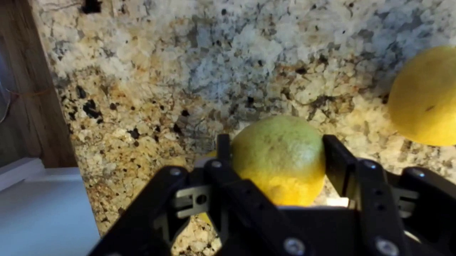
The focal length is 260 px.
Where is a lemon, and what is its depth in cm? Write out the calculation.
Pixel: (421, 101)
Opposite edges: (422, 52), (422, 143)
Size in pixels = 143 − 52 = 91 px
True size ≈ 5.5 cm
Depth = focal length × true size ÷ size in pixels = 260 × 5.5 ÷ 91 = 15.7 cm
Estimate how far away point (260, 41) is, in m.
0.204
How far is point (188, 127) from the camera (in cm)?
24.0
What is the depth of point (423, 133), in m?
0.154
